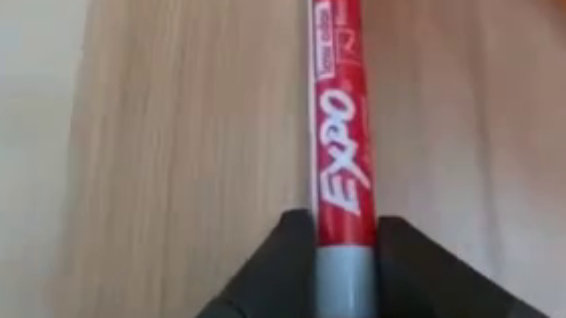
> Distance of the red marker near x=331, y=143 from the lens? I need it in mm. Roughly is fine. Number only.
105
> What's the range from the camera to point x=434, y=292? I need it in mm. Roughly is fine. Number only.
78
> Estimate the true distance between point x=524, y=41 and the red marker near x=331, y=143. I need it in mm. Roughly is fine. Number only.
49
> From this vantage point, how far off is point x=17, y=31? I need it in mm. Roughly is fine. Number only.
125
